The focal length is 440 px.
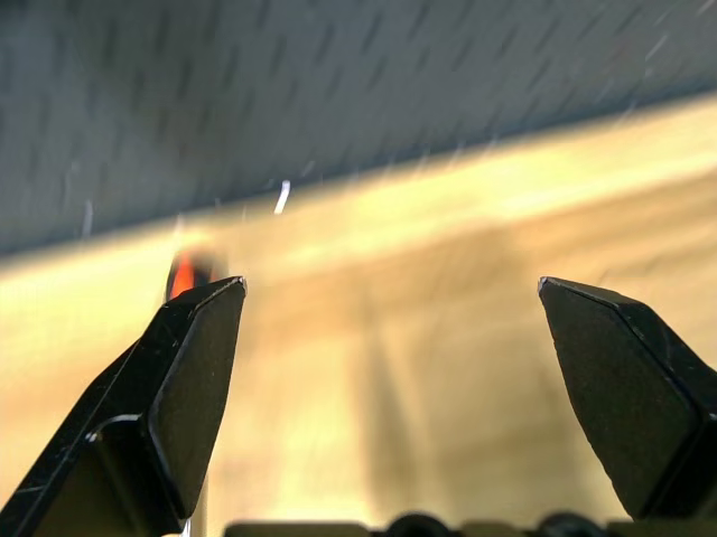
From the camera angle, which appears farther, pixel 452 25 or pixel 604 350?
pixel 452 25

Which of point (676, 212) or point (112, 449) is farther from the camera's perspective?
point (676, 212)

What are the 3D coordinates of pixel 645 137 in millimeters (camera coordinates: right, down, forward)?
(191, -88, 289)

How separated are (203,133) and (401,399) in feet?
0.591

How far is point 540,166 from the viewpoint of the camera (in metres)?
0.287

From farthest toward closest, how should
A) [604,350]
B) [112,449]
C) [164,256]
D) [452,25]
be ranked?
1. [164,256]
2. [452,25]
3. [604,350]
4. [112,449]

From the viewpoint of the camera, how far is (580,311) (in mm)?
90

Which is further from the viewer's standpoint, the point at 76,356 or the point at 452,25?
the point at 76,356

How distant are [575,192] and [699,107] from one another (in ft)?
0.380

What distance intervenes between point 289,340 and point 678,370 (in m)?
0.196

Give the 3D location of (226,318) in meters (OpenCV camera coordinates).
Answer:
(-0.028, 0.010, 0.094)

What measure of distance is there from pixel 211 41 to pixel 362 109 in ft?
0.285

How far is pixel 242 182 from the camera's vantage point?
282 millimetres

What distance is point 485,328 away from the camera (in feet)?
0.747

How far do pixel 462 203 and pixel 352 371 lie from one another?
0.421 feet

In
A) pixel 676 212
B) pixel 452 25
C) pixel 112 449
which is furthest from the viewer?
pixel 676 212

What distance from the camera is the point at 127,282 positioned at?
28.4cm

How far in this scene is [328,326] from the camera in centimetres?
24.2

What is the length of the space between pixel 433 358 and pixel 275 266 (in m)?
0.111

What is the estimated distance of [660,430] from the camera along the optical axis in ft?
0.217

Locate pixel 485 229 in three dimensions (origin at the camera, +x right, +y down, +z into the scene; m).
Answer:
(0.077, -0.024, 0.264)

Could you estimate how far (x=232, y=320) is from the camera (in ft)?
0.321

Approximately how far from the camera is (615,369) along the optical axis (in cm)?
7.7
